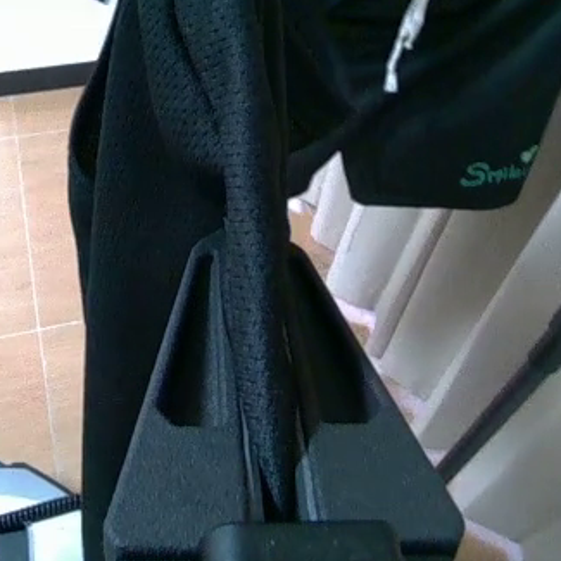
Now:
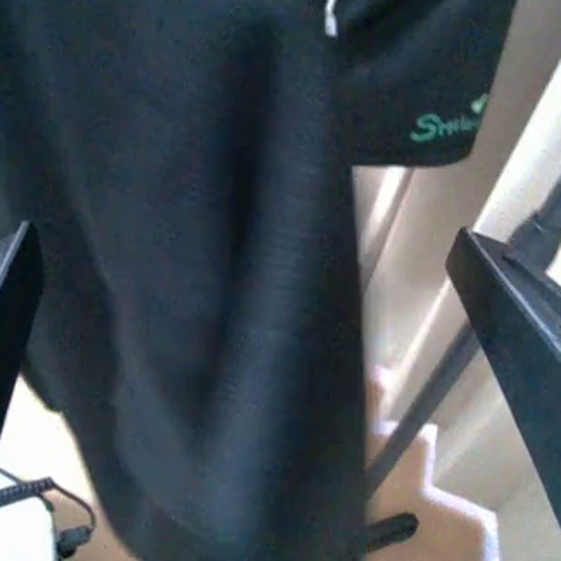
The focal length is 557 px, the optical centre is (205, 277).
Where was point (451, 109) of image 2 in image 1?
[501, 158]
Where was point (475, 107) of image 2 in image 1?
[524, 157]
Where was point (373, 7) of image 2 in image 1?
[434, 64]
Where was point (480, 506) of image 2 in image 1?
[504, 537]
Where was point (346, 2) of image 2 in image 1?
[406, 60]
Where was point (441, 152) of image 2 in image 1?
[487, 198]
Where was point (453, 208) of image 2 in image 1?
[494, 243]
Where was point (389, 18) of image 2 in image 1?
[447, 75]
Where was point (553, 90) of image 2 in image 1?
out of view
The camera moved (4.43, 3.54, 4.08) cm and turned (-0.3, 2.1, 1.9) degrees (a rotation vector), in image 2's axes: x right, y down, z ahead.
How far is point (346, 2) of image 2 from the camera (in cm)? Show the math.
In image 1: (406, 60)
Lens distortion: small
Without the rotation = (406, 60) rotated by (0.3, -2.1, -1.9) degrees = (376, 53)
Disparity in y = 53 − 2 = 51 px
Pixels from centre = 53 − 277 = -224 px
Depth = (focal length × move down − pixels from centre × move ahead) / disparity = (557 × 3.54 − (-224) × 4.08) / 51 = (1971.78 − (-913.92)) / 51 = 2885.7 / 51 = 56.6 cm
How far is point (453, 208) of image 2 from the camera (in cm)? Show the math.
In image 1: (494, 243)
Lens distortion: small
Without the rotation = (494, 243) rotated by (0.3, -2.1, -1.9) degrees = (467, 232)
Disparity in y = 232 − 208 = 24 px
Pixels from centre = 232 − 277 = -45 px
Depth = (focal length × move down − pixels from centre × move ahead) / disparity = (557 × 3.54 − (-45) × 4.08) / 24 = (1971.78 − (-183.6)) / 24 = 2155.38 / 24 = 89.8 cm
